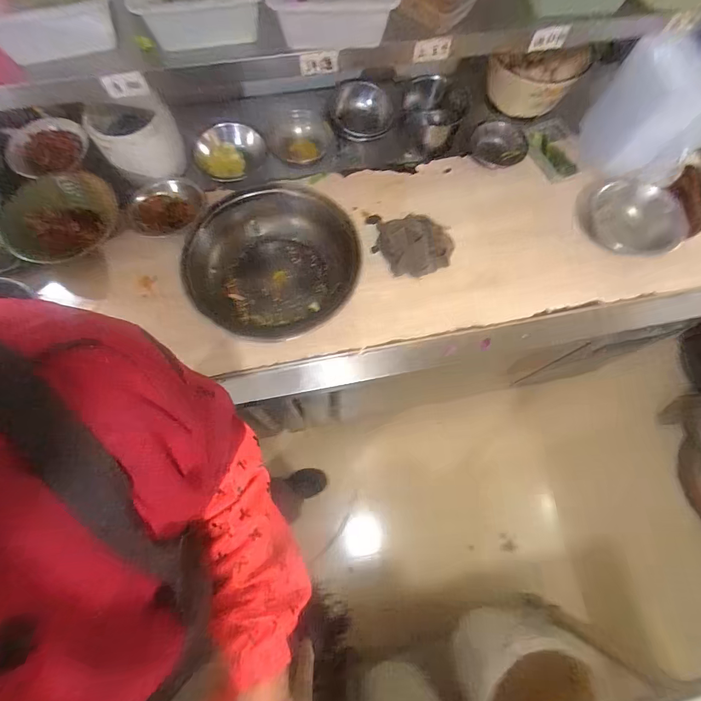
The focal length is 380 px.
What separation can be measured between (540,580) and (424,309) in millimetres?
1098

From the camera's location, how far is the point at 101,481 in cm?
20.1

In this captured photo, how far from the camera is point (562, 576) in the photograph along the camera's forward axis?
128.2cm

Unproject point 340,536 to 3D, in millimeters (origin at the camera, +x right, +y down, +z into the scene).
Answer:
(-38, 701, 1447)

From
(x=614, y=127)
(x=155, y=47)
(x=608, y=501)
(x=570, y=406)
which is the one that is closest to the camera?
(x=155, y=47)

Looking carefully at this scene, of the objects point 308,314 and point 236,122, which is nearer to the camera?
point 308,314

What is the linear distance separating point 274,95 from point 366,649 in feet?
5.579

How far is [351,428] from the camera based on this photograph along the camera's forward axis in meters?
1.414

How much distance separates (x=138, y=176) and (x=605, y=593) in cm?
175.5

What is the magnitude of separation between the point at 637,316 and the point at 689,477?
1.041 meters

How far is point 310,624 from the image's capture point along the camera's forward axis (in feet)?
4.281

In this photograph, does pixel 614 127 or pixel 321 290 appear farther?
pixel 614 127

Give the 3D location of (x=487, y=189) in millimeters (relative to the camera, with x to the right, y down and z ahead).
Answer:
(319, -374, 894)

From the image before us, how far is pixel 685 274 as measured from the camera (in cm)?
85.8

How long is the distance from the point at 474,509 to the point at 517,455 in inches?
10.35

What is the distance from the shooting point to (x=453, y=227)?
2.887ft

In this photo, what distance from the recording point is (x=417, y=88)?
0.976 meters

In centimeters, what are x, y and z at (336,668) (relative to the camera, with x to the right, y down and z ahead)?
(-4.4, 101.5, 122.3)

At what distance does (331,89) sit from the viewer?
1020mm

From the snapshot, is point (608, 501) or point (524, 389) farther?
point (524, 389)

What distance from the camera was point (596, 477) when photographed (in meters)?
1.355

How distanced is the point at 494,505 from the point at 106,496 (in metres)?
1.498

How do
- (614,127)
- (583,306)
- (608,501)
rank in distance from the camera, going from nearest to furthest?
(583,306) → (614,127) → (608,501)
